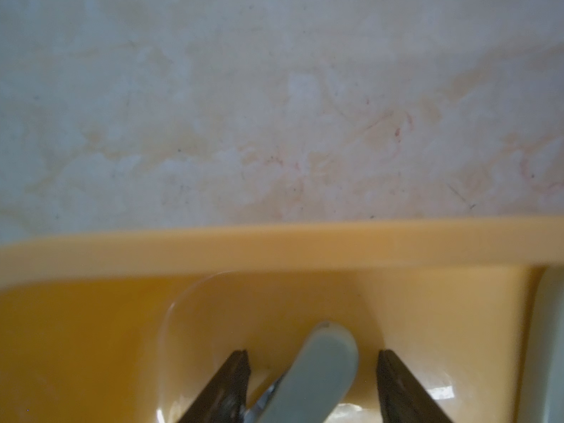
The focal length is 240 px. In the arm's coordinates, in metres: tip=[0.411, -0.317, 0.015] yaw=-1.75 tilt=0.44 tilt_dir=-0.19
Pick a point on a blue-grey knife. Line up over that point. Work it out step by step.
Blue-grey knife: pixel (320, 381)
Where the gripper would land: (301, 351)
Gap right in the image ≈ 0.006 m
Gap up in the image ≈ -0.001 m
Image right, in the arm's axes = (cos(yaw), sin(yaw)) = (cos(-1.75), sin(-1.75)) = (-0.178, -0.984)
Image up, in the arm's axes = (-sin(yaw), cos(yaw)) = (0.984, -0.178)
Move = gap right × image right + gap up × image up = 0.006 × (-0.178, -0.984) + (-0.001) × (0.984, -0.178) = (-0.002, -0.006) m
Goal = tip + move = (0.411, -0.317) + (-0.002, -0.006) = (0.409, -0.323) m
Length of the move = √((-0.002)² + (-0.006)²) = 0.006 m
Lined up already (within 0.02 m)? 0.006 < 0.02, so yes
